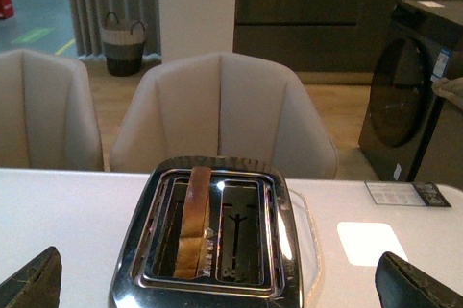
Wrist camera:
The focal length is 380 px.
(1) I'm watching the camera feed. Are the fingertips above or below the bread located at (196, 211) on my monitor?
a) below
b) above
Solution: a)
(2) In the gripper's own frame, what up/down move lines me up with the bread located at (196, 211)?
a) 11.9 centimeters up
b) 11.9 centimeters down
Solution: b)
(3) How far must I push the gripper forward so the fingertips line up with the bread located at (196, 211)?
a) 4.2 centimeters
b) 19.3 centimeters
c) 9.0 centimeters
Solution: b)
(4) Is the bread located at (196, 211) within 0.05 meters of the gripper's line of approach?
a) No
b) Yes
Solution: a)
